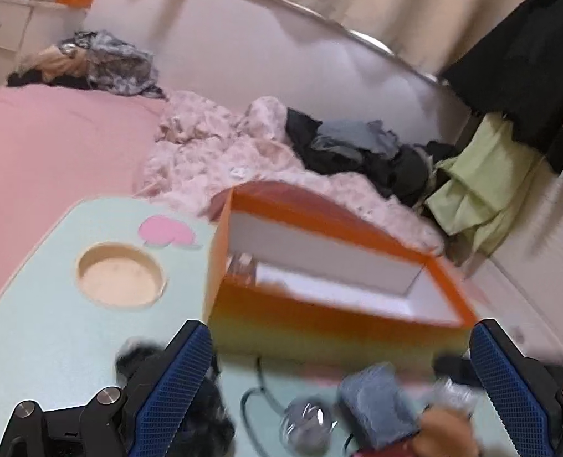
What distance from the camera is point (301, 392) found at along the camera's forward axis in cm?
22.1

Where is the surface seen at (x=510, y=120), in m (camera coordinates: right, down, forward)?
(0.733, -0.365, 0.896)

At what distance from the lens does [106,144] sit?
779 mm

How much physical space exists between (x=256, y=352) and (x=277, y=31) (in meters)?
1.234

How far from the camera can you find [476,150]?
1019 mm

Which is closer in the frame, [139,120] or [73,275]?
[73,275]

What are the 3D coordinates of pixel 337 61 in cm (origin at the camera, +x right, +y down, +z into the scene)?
(19.9, -65.6, 121.3)

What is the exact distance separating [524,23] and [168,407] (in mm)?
1446

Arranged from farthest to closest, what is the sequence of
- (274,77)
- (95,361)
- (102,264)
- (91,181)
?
1. (274,77)
2. (91,181)
3. (102,264)
4. (95,361)

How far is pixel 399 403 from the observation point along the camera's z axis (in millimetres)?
203

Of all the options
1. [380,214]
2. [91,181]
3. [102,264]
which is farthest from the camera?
[380,214]

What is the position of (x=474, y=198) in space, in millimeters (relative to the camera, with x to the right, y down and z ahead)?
(646, -106, 1026)

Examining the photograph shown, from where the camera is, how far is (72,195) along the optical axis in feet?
1.809

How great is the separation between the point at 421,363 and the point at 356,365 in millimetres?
63

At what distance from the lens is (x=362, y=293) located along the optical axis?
36.1cm

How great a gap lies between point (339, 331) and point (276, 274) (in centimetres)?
11.0

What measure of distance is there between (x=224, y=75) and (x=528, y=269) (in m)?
1.291

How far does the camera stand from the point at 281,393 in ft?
0.699

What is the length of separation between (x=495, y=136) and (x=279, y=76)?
0.825m

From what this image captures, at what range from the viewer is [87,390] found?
0.506 feet

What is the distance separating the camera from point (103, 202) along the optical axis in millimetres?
302

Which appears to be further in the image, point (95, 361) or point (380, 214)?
point (380, 214)

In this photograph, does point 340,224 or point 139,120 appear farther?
point 139,120
